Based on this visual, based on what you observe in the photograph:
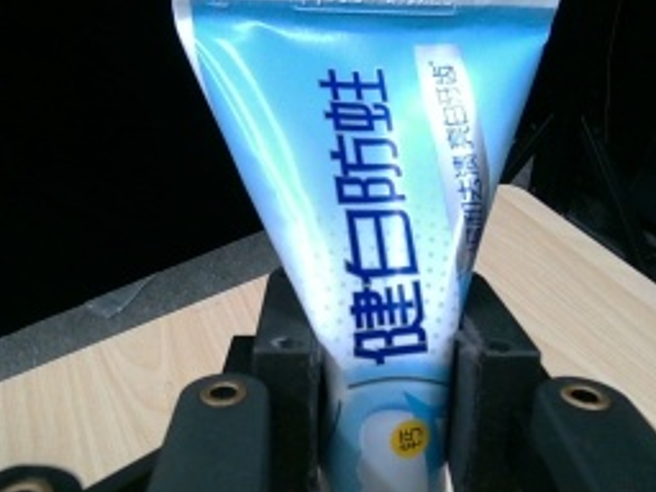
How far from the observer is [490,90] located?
0.086m

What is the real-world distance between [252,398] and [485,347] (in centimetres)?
3.2

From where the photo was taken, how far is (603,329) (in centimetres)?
38.3

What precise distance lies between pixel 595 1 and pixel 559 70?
0.505 ft

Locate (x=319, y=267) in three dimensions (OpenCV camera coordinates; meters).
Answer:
(-0.001, 0.003, 0.081)

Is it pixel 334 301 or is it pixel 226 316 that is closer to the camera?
pixel 334 301

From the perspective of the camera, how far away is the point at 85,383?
1.282ft

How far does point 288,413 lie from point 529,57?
0.214ft

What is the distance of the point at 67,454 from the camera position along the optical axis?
0.349 m

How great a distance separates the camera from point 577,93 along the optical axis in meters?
1.236

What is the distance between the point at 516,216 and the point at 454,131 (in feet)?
1.382

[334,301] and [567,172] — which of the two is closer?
[334,301]

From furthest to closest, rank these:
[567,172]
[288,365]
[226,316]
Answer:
[567,172]
[226,316]
[288,365]

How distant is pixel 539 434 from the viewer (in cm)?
6.7

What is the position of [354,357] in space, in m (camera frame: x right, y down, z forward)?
(0.004, 0.016, 0.079)

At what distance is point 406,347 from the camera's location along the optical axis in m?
0.080

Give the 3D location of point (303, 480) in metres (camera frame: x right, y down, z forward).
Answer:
(-0.004, 0.034, 0.079)

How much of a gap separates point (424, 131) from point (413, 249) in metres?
0.018

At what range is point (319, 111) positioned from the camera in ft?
0.273

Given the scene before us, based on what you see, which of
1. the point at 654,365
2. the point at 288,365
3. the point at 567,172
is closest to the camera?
the point at 288,365

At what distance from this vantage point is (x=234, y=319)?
42.2cm

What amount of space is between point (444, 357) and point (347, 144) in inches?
1.35

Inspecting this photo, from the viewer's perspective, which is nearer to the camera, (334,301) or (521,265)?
(334,301)
